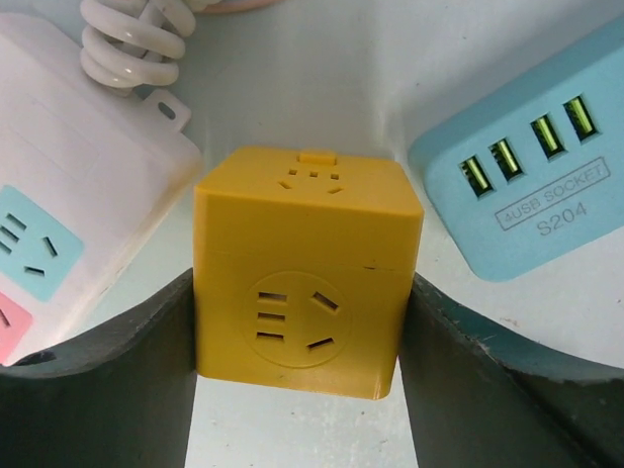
If the white power strip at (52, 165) is handed over to where the yellow cube plug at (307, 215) sits, which way does it travel in the image, left or right? -> right
Suppose the picture is mirrored top-to-bottom. Is the white power strip then to the left or right of the yellow cube plug? -> left
